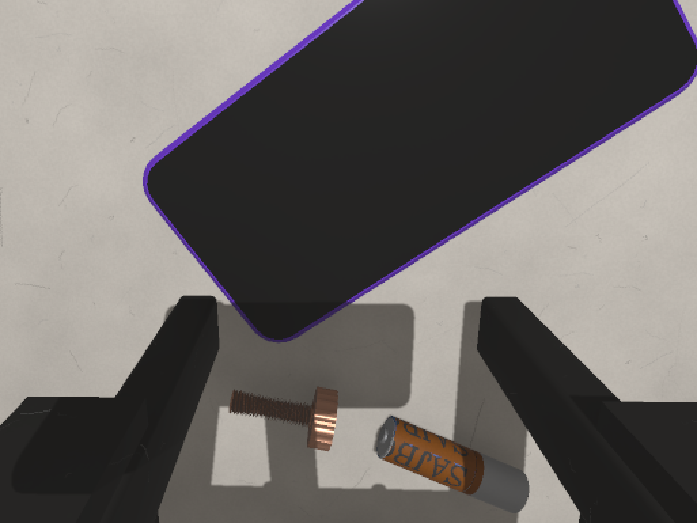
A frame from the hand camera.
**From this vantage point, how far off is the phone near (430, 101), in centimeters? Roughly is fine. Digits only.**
13

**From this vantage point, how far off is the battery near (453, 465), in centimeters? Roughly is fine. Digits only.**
17

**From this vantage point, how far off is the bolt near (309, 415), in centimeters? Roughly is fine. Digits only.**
16

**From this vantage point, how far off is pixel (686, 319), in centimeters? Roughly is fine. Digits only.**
17

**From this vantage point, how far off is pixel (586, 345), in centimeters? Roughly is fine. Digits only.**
17

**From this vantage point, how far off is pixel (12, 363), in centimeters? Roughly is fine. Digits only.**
16

